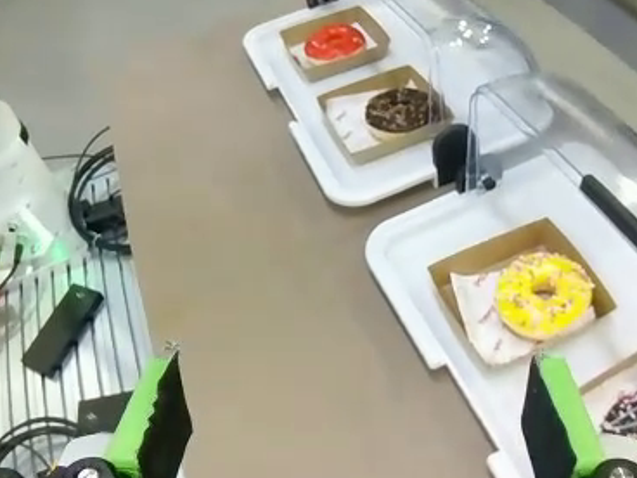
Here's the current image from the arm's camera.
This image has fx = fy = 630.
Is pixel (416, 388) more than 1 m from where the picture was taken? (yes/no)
no
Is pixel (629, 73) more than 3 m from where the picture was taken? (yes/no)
no
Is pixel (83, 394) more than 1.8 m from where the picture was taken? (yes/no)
no
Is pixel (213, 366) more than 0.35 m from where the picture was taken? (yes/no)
yes
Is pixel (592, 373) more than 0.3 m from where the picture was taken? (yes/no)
yes
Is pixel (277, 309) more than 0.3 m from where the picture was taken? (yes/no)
yes
